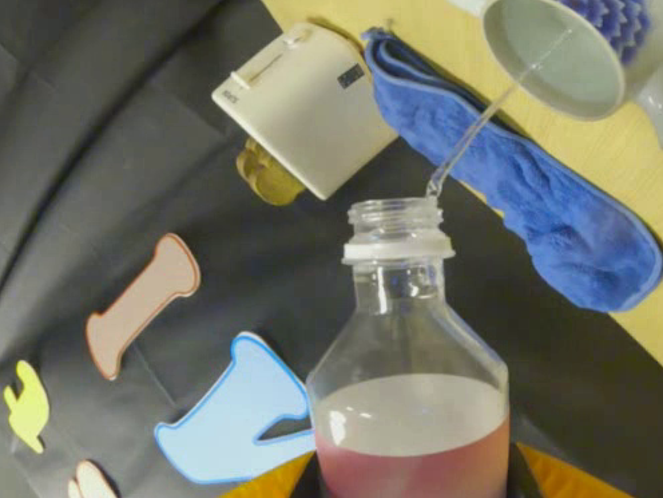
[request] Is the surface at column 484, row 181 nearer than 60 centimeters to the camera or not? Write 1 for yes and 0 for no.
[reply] 1
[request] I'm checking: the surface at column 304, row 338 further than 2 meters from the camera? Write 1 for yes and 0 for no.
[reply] 0
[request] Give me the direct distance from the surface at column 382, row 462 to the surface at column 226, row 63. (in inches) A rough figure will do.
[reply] 30 inches
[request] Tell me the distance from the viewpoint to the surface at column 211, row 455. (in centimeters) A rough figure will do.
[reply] 61 centimeters
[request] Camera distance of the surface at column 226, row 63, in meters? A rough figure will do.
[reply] 0.69 meters
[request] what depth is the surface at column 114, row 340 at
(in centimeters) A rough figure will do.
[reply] 73 centimeters
